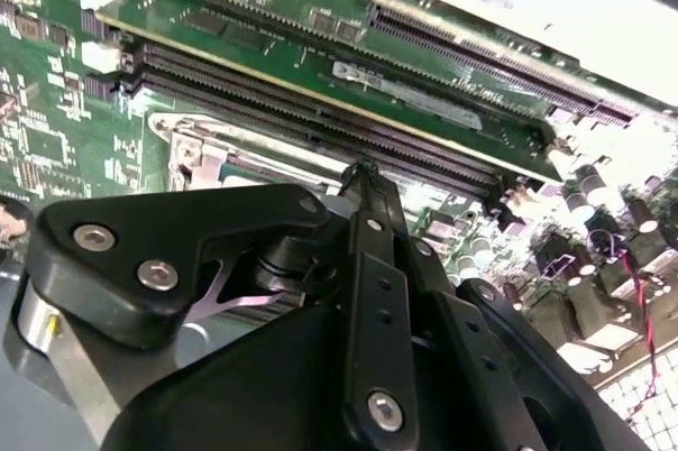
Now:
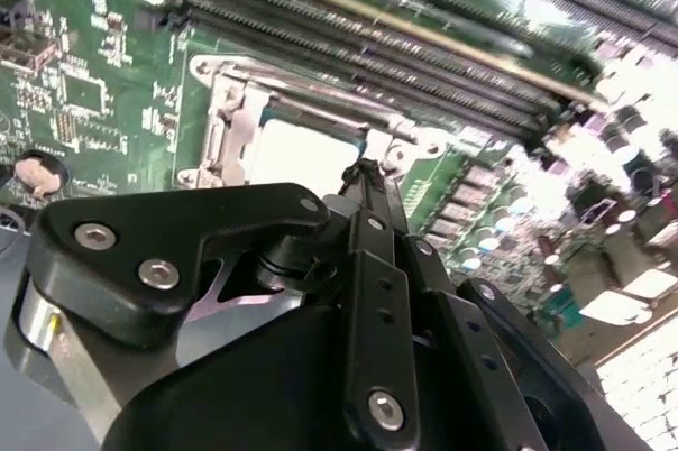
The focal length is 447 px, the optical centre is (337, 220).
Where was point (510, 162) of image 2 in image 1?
[471, 215]
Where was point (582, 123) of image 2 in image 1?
[535, 190]
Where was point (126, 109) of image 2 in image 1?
[88, 160]
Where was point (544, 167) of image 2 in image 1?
[501, 228]
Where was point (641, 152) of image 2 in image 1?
[602, 206]
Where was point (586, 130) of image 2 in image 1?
[541, 194]
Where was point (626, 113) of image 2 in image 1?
[584, 173]
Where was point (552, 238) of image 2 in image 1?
[518, 285]
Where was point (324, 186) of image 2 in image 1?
hidden
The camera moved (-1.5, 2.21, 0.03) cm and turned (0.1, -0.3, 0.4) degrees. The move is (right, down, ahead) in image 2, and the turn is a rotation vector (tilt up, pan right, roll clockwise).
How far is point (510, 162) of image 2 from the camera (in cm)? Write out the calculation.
Match in image 1: (471, 215)
Lens distortion: small
Corrected for the turn = (471, 215) rotated by (-0.1, 0.3, -0.4) degrees = (474, 215)
Disparity in y = 215 - 162 = 53 px
Pixels from centre = 215 - 220 = -5 px
Depth = (focal length · move down - pixels from centre · move ahead) / disparity = (447 · 2.21 - (-5) · 0.03) / 53 = (987.87 - (-0.15)) / 53 = 988.02 / 53 = 18.6 cm
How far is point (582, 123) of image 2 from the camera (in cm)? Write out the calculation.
Match in image 1: (535, 190)
Lens distortion: small
Corrected for the turn = (535, 190) rotated by (-0.1, 0.3, -0.4) degrees = (538, 189)
Disparity in y = 189 - 123 = 66 px
Pixels from centre = 189 - 220 = -31 px
Depth = (focal length · move down - pixels from centre · move ahead) / disparity = (447 · 2.21 - (-31) · 0.03) / 66 = (987.87 - (-0.93)) / 66 = 988.8 / 66 = 15.0 cm
